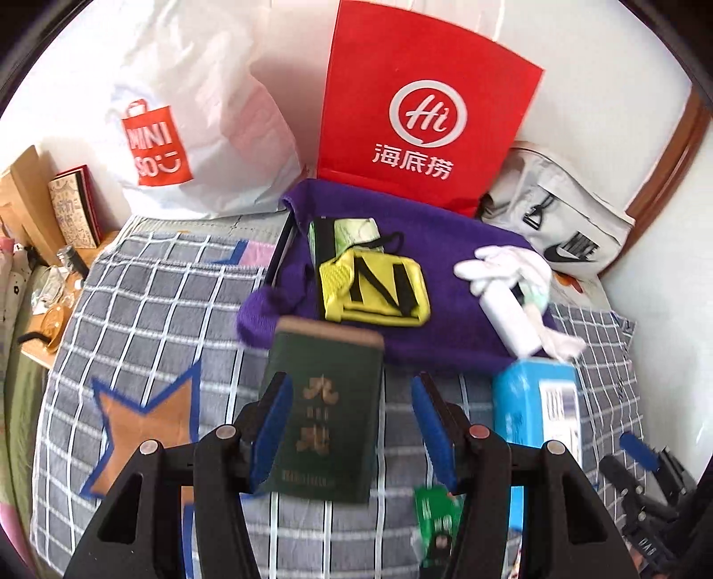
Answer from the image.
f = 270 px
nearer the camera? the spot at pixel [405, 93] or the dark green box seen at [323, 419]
The dark green box seen at [323, 419]
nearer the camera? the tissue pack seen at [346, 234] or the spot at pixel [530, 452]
The spot at pixel [530, 452]
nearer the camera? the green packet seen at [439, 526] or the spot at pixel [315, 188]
The green packet seen at [439, 526]
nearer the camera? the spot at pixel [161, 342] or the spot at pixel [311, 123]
The spot at pixel [161, 342]
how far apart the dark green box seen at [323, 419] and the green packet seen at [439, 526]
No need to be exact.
15 cm
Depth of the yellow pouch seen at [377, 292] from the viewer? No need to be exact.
25 cm
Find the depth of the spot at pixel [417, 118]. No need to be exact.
24 cm
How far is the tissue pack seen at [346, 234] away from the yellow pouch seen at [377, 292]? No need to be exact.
8 cm
